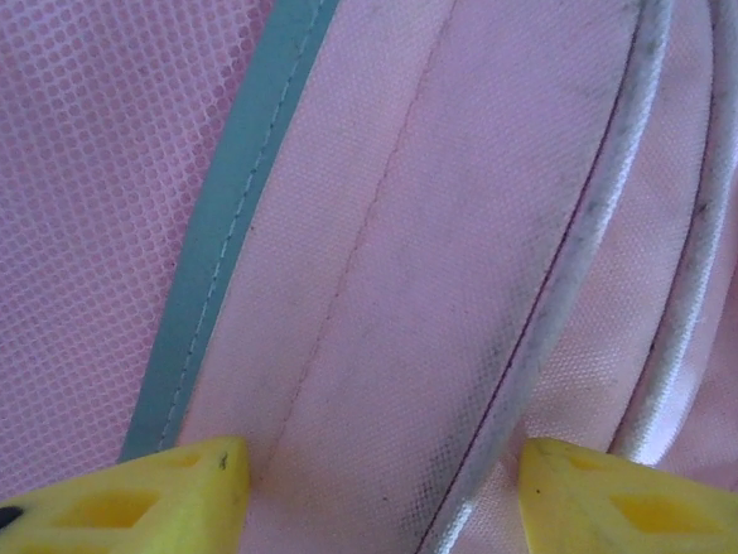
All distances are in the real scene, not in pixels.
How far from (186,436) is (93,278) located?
3.5 centimetres

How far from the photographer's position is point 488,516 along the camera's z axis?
3.78 inches

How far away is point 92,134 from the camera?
0.280 ft

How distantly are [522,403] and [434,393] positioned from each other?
0.01m

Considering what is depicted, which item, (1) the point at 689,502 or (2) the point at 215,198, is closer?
(1) the point at 689,502

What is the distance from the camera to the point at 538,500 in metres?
0.08

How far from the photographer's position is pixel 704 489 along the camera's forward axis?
6.9 cm

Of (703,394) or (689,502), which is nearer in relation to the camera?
(689,502)

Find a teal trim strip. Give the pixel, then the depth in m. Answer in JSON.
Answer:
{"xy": [244, 188], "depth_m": 0.088}

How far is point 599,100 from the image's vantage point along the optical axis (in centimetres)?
7.8

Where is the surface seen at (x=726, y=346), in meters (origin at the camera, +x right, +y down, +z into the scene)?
(0.082, 0.016, 0.111)

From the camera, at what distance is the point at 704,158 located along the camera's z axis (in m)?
0.09

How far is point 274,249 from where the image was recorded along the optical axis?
90 millimetres

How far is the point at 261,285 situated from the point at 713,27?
9.4 centimetres

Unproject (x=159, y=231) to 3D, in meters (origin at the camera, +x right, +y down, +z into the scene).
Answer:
(-0.038, -0.008, 0.089)

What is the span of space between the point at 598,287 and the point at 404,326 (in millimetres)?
36

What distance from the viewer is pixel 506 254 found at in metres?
0.08

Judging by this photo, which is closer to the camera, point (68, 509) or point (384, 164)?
point (68, 509)
